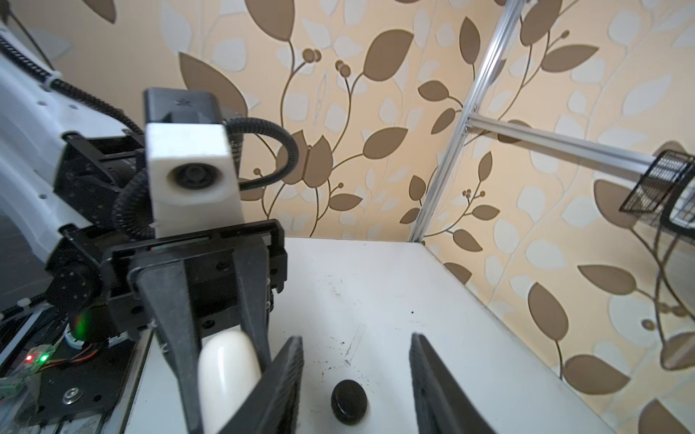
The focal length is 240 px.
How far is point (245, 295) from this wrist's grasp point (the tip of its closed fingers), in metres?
0.075

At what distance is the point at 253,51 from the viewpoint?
501 millimetres

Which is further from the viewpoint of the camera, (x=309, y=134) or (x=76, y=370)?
(x=309, y=134)

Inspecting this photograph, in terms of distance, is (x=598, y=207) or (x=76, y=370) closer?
(x=76, y=370)

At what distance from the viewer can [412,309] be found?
54.8cm

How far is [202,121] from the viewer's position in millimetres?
113

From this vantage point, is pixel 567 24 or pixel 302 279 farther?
pixel 567 24

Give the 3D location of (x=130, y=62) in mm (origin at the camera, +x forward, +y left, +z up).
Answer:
(437, 405, 249)

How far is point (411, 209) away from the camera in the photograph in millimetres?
883

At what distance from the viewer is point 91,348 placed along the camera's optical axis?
0.913 ft

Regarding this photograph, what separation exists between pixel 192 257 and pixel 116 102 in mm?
513

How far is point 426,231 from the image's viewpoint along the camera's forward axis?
0.907 m

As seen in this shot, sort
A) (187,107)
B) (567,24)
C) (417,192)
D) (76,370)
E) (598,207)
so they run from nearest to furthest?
(187,107)
(76,370)
(598,207)
(567,24)
(417,192)

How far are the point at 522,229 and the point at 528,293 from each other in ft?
0.486

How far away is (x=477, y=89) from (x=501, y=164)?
0.786 feet

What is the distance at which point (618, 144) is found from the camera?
488 millimetres

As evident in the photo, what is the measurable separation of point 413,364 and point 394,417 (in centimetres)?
33.0

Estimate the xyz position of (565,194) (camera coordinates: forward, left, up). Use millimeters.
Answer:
(552, -473, 35)

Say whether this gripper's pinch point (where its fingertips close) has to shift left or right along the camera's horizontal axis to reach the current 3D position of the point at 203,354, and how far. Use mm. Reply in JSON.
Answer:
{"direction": "left", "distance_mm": 64}

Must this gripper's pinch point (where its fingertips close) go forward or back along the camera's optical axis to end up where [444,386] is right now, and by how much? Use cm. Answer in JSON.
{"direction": "back", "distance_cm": 2.7}

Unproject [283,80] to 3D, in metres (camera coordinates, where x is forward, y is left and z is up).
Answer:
(0.545, 0.163, 0.273)

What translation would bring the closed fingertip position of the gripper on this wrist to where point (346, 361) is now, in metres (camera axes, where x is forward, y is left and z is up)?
(0.294, 0.014, -0.176)

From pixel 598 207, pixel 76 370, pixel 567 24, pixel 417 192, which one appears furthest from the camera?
pixel 417 192

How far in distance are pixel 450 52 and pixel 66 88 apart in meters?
0.767

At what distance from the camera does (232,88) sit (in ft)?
1.683

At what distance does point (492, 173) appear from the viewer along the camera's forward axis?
0.708m

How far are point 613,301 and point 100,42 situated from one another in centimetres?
102.8
